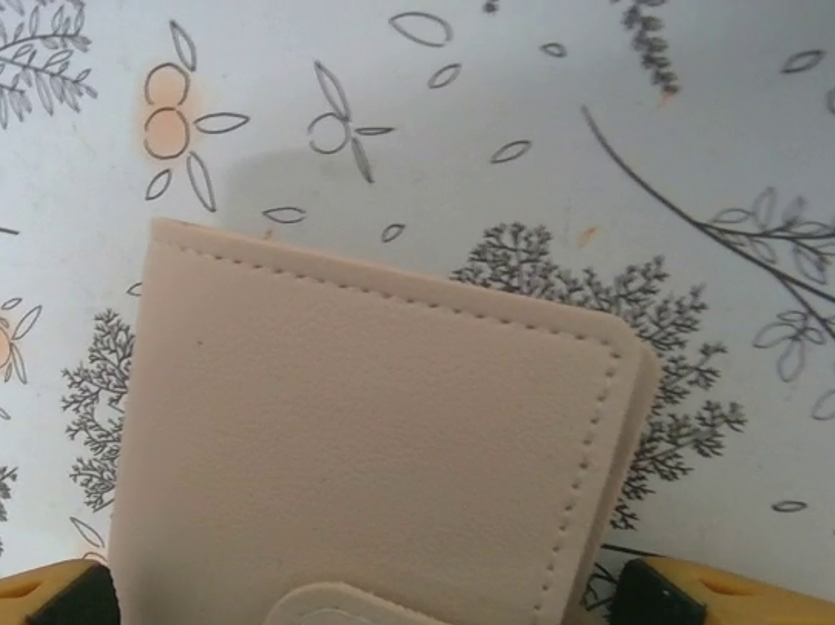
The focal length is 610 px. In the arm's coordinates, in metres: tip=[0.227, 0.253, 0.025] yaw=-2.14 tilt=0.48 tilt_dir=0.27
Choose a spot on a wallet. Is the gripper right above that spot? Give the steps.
Wallet: pixel (375, 457)
Where the gripper would land: (369, 589)
Offset right in the picture ~ 0.005 m
Offset up in the picture ~ 0.024 m
Picture right, in the arm's axes = (cos(yaw), sin(yaw)) = (cos(-2.14), sin(-2.14)) = (-0.539, -0.842)
Picture up, in the arm's axes = (-sin(yaw), cos(yaw)) = (0.842, -0.539)
Move = offset right * picture right + offset up * picture up = 0.005 * (-0.539, -0.842) + 0.024 * (0.842, -0.539) = (0.018, -0.017) m
Target = tip + move = (0.227, 0.253) + (0.018, -0.017) = (0.245, 0.236) m
Distance to move = sqrt(0.018**2 + (-0.017)**2) = 0.025 m
Lined up (within 0.02 m)? 0.025 >= 0.02, so no
